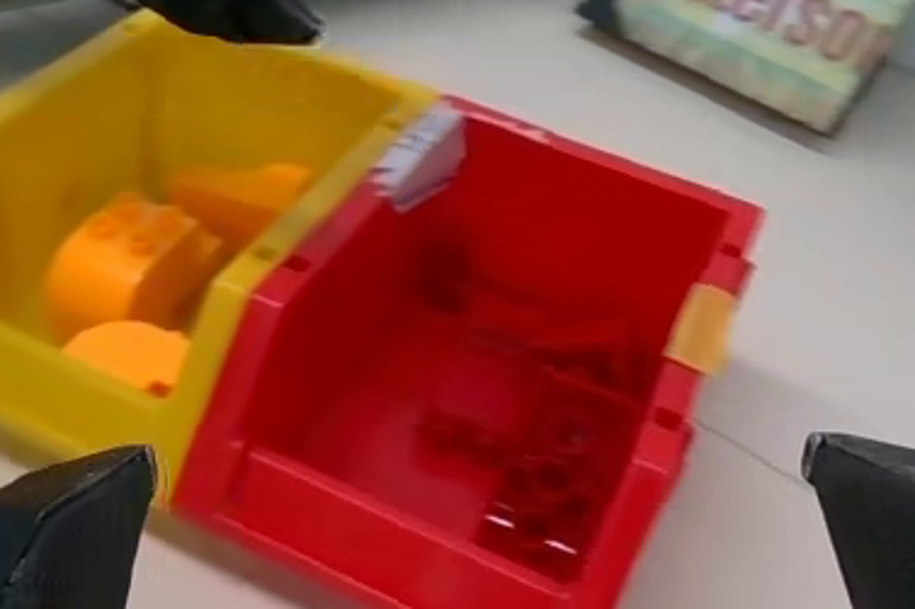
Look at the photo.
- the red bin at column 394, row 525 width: 0.11 m.
